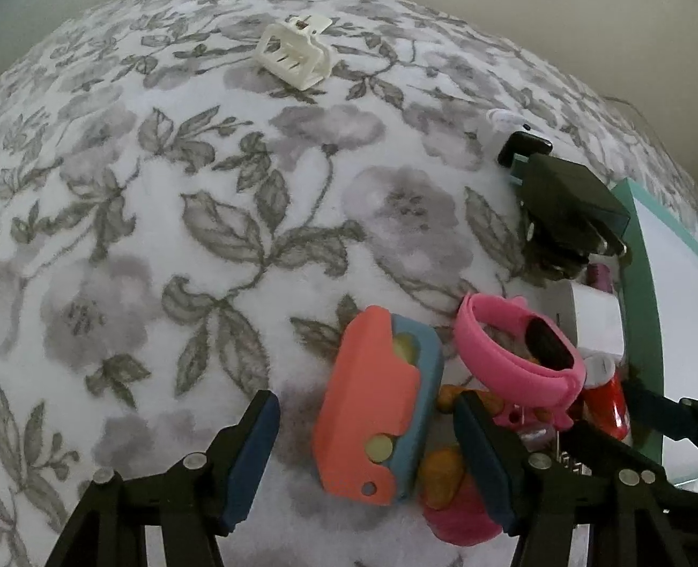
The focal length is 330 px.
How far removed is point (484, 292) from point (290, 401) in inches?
4.19

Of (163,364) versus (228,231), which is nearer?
(163,364)

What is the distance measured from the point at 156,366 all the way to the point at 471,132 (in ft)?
0.78

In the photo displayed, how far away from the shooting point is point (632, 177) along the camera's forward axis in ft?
0.82

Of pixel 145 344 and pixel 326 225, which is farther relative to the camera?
pixel 326 225

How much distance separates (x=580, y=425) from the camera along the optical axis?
0.347ft

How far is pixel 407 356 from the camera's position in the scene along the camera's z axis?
0.12m

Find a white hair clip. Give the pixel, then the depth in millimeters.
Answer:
(292, 54), 191 millimeters

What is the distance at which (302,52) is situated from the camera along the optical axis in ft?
0.59

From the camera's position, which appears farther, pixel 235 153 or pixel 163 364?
pixel 235 153

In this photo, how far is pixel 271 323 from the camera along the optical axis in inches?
5.27

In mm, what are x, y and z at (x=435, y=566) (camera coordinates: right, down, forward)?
(37, 122, 100)

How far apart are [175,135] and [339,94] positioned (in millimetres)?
110

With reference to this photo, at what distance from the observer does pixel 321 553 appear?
98 millimetres

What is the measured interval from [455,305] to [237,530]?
139 millimetres

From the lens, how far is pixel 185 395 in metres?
0.12

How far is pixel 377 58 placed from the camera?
0.23m

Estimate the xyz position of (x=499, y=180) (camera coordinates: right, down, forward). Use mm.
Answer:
(97, -69, 192)
